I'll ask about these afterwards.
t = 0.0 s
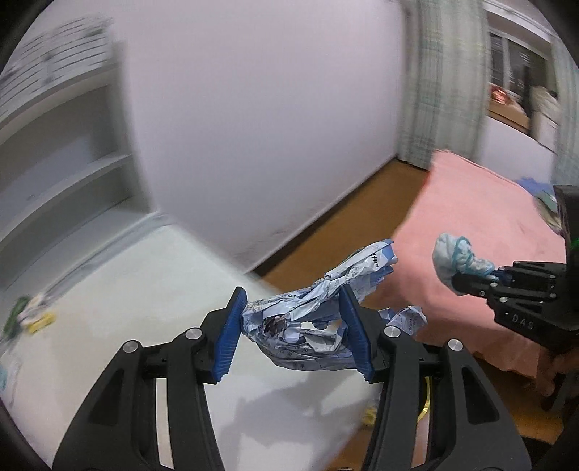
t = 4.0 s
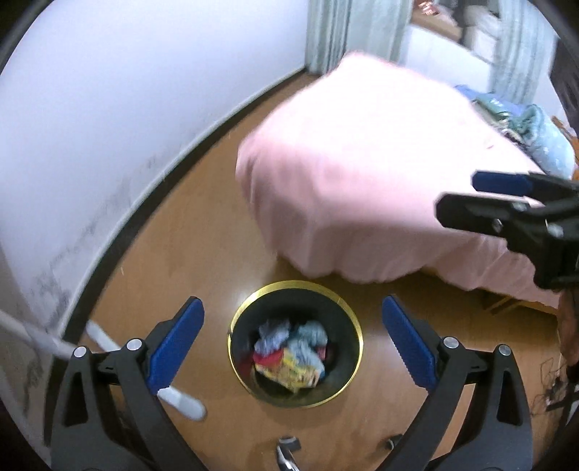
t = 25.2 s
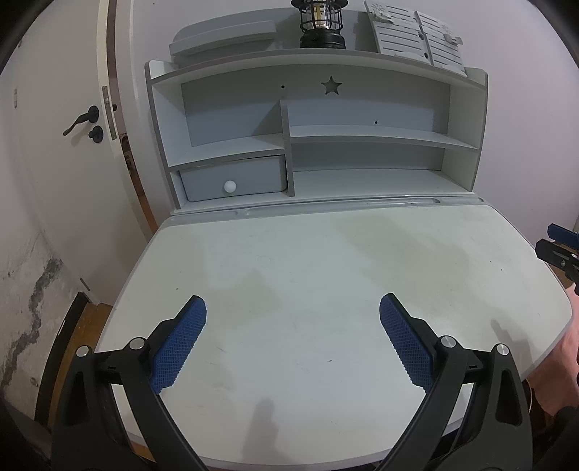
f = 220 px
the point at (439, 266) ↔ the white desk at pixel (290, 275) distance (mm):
216
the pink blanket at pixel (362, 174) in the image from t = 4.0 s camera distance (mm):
362
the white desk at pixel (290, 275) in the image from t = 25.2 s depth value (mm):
283
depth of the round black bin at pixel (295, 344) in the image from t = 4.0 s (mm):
521
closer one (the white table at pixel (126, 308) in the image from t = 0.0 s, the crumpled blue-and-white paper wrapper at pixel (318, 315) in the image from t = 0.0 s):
crumpled blue-and-white paper wrapper
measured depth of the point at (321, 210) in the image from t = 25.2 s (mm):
406
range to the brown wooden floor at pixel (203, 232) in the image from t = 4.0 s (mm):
778
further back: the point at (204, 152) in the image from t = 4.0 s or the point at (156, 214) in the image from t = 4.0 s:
point at (204, 152) in the image from t = 4.0 s
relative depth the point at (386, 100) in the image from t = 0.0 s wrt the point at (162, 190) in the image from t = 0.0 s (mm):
1074
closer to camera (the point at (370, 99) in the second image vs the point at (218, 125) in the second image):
point at (370, 99) in the second image
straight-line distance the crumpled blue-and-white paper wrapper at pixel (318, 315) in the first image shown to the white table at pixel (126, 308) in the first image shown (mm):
231
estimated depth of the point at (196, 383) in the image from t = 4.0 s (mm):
477
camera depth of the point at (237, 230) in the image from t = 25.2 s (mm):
371
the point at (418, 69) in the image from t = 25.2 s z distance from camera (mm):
307
